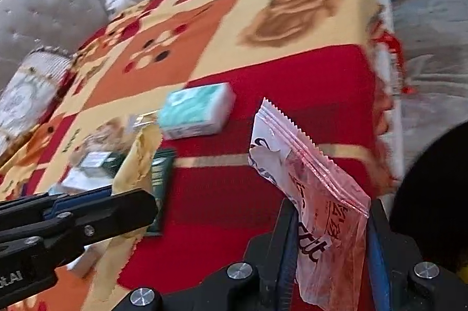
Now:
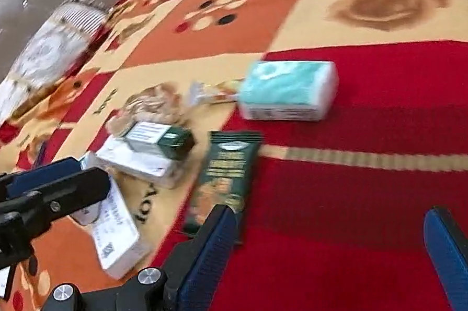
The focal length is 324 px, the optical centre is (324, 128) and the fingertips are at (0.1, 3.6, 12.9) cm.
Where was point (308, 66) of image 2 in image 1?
[207, 89]
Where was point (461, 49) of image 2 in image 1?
[339, 52]
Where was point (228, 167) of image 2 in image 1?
[151, 178]
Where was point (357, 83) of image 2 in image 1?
[251, 97]
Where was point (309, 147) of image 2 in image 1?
[210, 155]
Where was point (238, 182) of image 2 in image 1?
[158, 188]
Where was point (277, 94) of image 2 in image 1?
[183, 116]
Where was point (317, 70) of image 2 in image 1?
[213, 92]
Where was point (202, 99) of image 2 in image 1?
[138, 128]
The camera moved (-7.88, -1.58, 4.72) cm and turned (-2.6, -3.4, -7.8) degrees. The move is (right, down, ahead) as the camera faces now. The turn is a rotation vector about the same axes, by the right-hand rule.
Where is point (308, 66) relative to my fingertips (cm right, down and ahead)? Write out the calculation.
Match in image 1: (207, 89)
Lens distortion: too large to triangulate
Depth ≈ 26.8 cm
Right of the camera = (x - centre x) * depth / focal length = (308 - 324) * 26.8 / 324 = -1.3 cm
Down from the camera = (y - centre y) * depth / focal length = (66 - 128) * 26.8 / 324 = -5.1 cm
From the fingertips = (right, down, depth) - fingertips = (-1.3, -5.1, 26.8) - (0.1, 3.6, 12.9) = (-1.4, -8.7, 13.9) cm
Would the fingertips close on that exact spot? no
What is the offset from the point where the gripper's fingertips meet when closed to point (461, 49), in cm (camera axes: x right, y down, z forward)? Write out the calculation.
Match in image 1: (339, 52)
Lens distortion: too large to triangulate
Depth ≈ 27.0 cm
Right of the camera ≈ 12.5 cm
Down from the camera ≈ -7.3 cm
From the fingertips = (right, down, depth) - fingertips = (12.5, -7.3, 27.0) - (0.1, 3.6, 12.9) = (12.4, -10.9, 14.1) cm
Would the fingertips close on that exact spot? no
